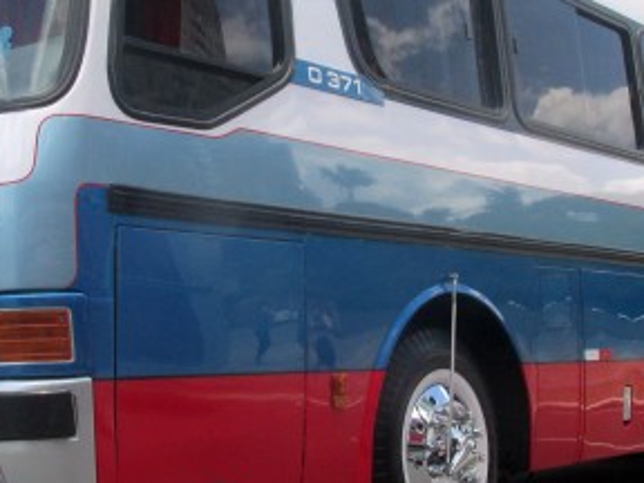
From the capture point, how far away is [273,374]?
14.6ft

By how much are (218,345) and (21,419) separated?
78 centimetres

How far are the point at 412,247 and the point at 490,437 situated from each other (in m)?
1.13

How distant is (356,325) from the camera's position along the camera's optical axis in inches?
193

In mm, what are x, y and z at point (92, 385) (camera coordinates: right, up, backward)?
(-727, -457, -3754)

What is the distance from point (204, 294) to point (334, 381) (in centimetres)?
85

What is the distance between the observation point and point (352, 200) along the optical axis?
4.98m

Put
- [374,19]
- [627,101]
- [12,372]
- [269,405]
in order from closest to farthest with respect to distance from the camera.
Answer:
[12,372], [269,405], [374,19], [627,101]

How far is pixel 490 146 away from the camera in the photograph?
607 cm

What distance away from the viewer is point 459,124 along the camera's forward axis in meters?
5.84

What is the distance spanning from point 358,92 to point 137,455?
6.49 feet

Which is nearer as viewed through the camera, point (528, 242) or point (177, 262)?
point (177, 262)

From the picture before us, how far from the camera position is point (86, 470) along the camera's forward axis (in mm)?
3758

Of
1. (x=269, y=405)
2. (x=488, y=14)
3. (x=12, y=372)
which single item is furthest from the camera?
(x=488, y=14)

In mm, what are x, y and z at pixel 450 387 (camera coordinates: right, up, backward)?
(591, -674, -5575)

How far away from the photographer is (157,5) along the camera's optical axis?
13.8 feet

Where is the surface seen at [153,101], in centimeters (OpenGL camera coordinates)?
(-59, 49, -412)

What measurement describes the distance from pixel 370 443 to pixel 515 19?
2754mm

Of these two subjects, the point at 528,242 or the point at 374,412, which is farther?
the point at 528,242

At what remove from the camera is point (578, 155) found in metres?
6.90

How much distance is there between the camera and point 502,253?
238 inches

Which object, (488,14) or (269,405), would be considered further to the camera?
(488,14)

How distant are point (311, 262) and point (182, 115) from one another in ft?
2.77
